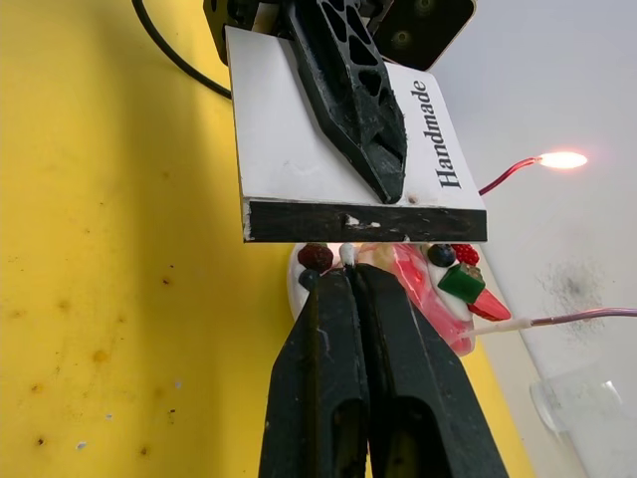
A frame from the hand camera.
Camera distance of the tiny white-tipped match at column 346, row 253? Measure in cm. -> about 10 cm
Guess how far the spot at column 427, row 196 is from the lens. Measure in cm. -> about 11 cm
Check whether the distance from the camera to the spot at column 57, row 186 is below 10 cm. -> no
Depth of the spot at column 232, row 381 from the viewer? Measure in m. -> about 0.16 m
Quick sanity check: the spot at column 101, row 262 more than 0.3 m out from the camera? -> no
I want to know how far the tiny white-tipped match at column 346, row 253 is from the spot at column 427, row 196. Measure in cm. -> about 3 cm
